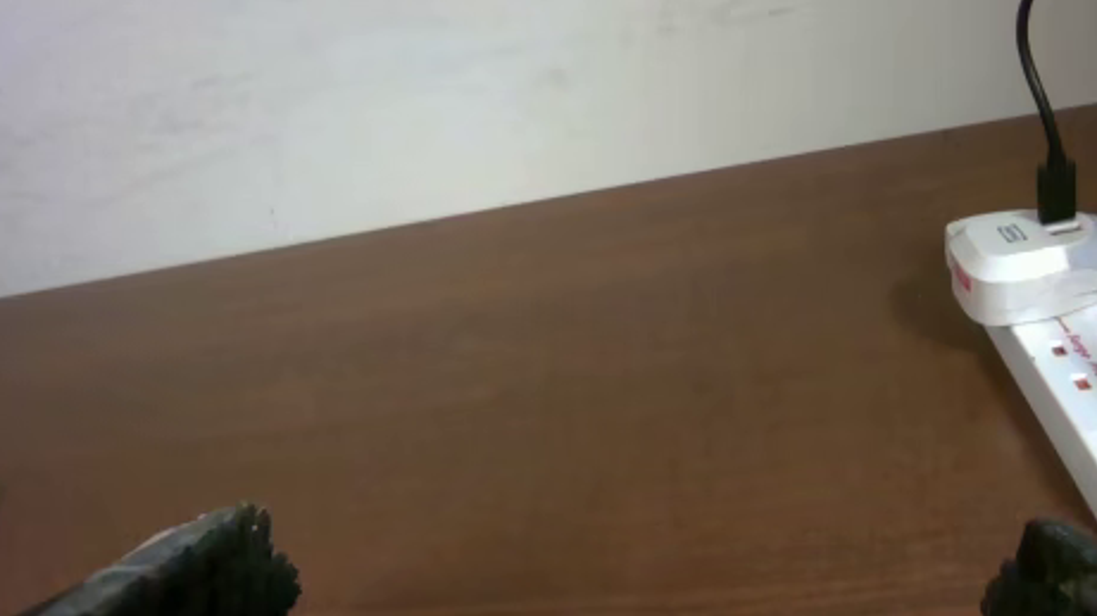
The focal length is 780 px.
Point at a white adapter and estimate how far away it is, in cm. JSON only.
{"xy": [1031, 269], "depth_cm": 33.1}
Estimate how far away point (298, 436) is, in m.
0.42
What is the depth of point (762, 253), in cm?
49.6
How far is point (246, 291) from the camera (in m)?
0.60
